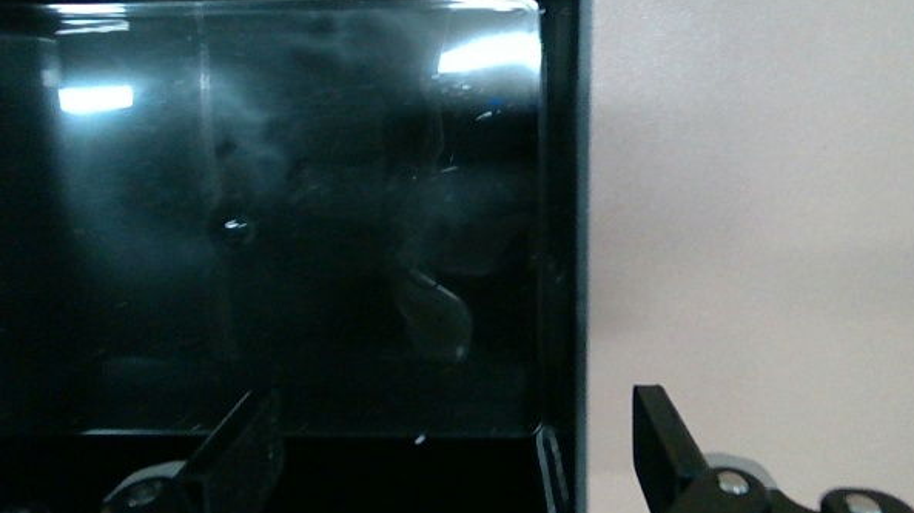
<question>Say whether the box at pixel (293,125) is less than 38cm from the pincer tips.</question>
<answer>yes</answer>
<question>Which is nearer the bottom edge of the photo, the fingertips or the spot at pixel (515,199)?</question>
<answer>the fingertips</answer>
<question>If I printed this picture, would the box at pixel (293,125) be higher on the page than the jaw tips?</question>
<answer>yes</answer>
